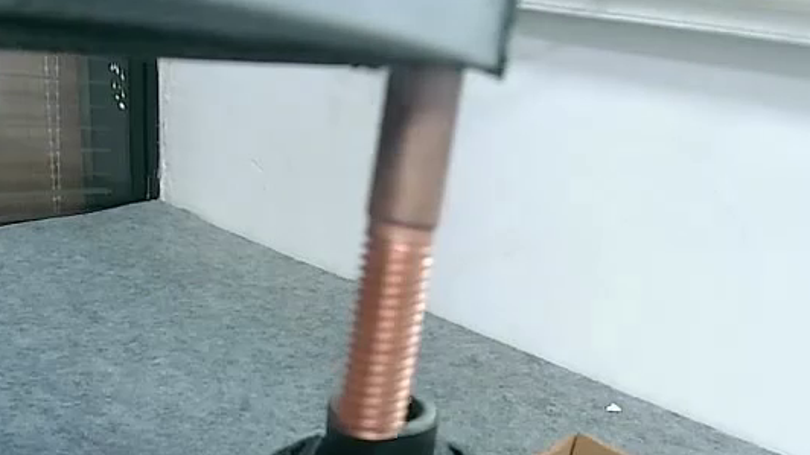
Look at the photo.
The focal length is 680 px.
Length of the copper bolt (longest side)?
At its longest, the copper bolt measures roughly 6 centimetres.
